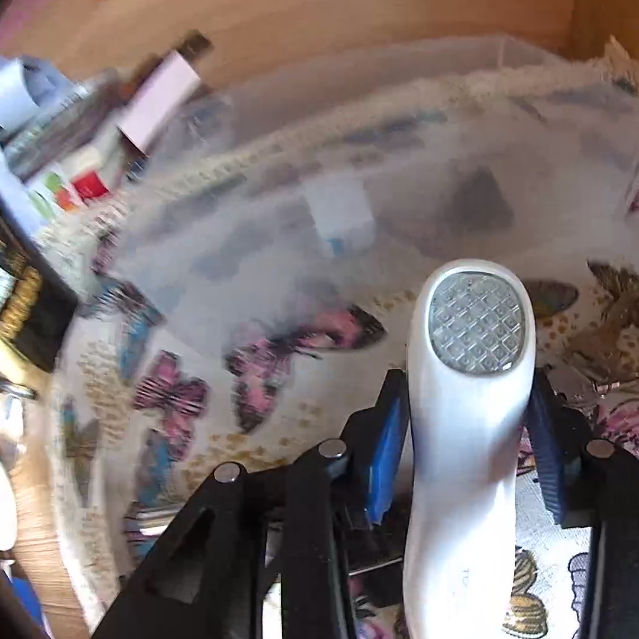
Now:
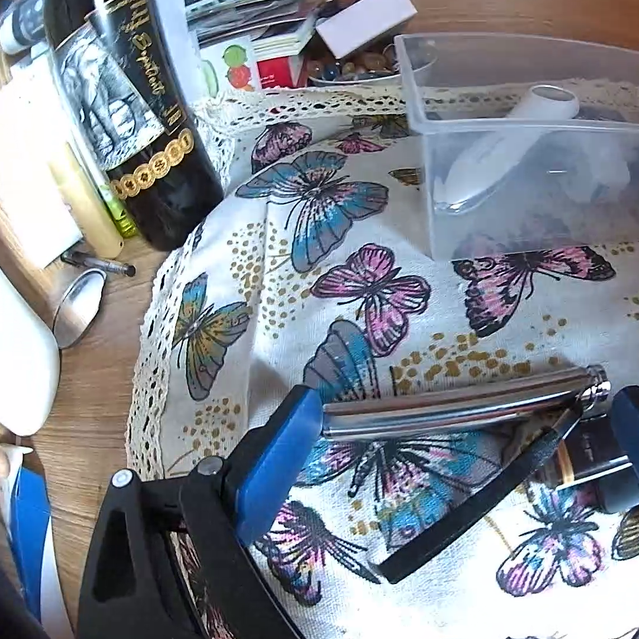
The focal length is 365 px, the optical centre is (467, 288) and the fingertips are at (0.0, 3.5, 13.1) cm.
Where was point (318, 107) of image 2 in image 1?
[131, 207]
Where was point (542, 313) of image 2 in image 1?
[298, 401]
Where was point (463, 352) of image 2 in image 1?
[232, 452]
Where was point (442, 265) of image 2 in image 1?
[215, 363]
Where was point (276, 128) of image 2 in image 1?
[103, 237]
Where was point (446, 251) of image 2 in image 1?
[215, 347]
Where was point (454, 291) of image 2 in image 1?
[225, 389]
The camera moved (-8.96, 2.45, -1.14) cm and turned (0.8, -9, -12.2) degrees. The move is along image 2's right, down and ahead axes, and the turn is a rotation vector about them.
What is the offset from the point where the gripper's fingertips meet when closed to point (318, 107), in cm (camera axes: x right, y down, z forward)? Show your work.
Match in image 1: (131, 207)
Lens distortion: too large to triangulate
Depth ≈ 22.0 cm
Right of the camera ≈ -10.6 cm
Down from the camera ≈ -12.9 cm
From the fingertips = (right, down, depth) - fingertips = (-10.6, -12.9, 22.0) - (0.0, 3.5, 13.1) = (-10.6, -16.4, 8.9) cm
Between the fingers? no
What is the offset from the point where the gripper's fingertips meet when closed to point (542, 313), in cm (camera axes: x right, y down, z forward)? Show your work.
Match in image 1: (298, 401)
Lens distortion: too large to triangulate
Depth ≈ 15.6 cm
Right of the camera = (x - centre x) * depth / focal length = (542 - 467) * 15.6 / 365 = 3.2 cm
Down from the camera = (y - centre y) * depth / focal length = (313 - 288) * 15.6 / 365 = 1.1 cm
From the fingertips = (right, down, depth) - fingertips = (3.2, 1.1, 15.6) - (0.0, 3.5, 13.1) = (3.2, -2.4, 2.5) cm
Between the fingers? no
